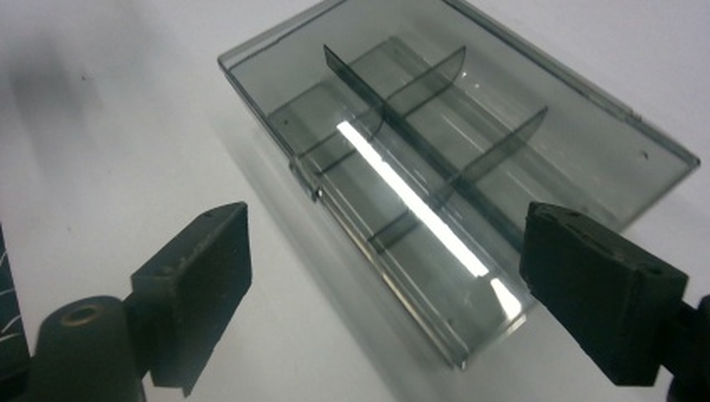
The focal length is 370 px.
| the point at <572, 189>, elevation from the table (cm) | 0.0 |
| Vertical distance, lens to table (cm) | 18.2 |
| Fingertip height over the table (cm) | 7.8 |
